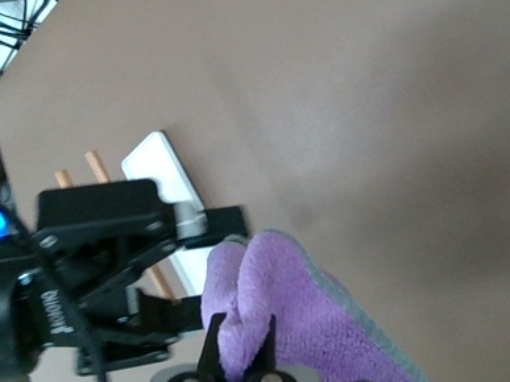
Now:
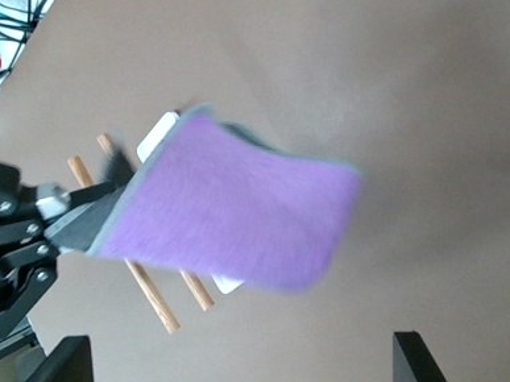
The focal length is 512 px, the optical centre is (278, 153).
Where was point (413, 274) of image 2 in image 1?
[372, 303]
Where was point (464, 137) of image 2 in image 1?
[425, 184]
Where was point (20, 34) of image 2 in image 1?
[13, 41]
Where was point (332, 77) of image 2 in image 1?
[310, 116]
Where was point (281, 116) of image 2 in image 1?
[260, 147]
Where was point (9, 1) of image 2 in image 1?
[5, 9]
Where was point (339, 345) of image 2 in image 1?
hidden
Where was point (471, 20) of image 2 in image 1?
[437, 80]
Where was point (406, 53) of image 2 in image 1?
[378, 102]
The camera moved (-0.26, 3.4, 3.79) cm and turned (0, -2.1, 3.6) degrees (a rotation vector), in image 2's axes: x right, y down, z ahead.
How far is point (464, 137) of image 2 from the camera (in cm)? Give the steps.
In image 1: (425, 184)
Lens distortion: small
Without the rotation = (425, 184) rotated by (0, 2.1, -3.6) degrees = (447, 174)
Shift in y = 174 − 137 = 37 px
Pixels from centre = 174 − 153 = 21 px
Depth = (focal length × move down − pixels from centre × move ahead) ÷ shift = (512 × 3.4 − 21 × 3.79) ÷ 37 = (1740.8 − 79.59) ÷ 37 = 1661.21 ÷ 37 = 44.9 cm
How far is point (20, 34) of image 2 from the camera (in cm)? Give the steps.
In image 1: (13, 41)
Lens distortion: small
Without the rotation = (13, 41) rotated by (0, 2.1, -3.6) degrees = (30, 59)
Shift in y = 59 − 34 = 25 px
Pixels from centre = 59 − 153 = -94 px
Depth = (focal length × move down − pixels from centre × move ahead) ÷ shift = (512 × 3.4 − (-94) × 3.79) ÷ 25 = (1740.8 − (-356.26)) ÷ 25 = 2097.06 ÷ 25 = 83.9 cm
